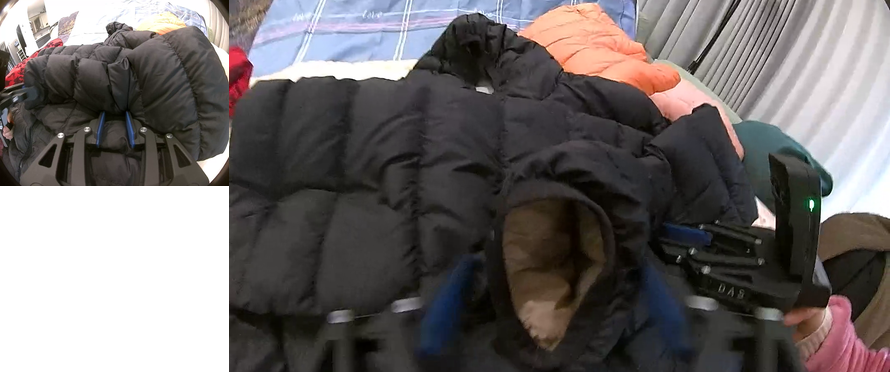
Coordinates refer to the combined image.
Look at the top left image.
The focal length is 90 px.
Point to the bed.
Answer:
(220, 57)

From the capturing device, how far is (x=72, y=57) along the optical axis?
0.118 m

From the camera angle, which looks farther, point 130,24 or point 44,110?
point 130,24

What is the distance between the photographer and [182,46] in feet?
0.213

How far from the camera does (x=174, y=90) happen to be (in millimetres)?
73

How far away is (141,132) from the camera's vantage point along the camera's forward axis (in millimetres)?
74

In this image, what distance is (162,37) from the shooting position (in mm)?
92

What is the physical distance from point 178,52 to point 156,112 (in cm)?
7.3

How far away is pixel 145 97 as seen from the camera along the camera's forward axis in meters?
0.095

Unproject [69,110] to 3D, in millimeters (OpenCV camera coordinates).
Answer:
(-69, 28, 122)

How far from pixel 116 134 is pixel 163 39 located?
0.133m

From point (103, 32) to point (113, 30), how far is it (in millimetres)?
518

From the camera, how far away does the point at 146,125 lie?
9.8cm

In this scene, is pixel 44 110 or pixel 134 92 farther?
pixel 44 110

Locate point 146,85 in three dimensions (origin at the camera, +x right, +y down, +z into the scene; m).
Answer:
(0.034, -0.007, 0.092)

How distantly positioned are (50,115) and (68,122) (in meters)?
0.043

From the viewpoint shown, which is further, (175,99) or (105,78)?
(105,78)

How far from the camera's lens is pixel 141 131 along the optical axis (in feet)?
0.247
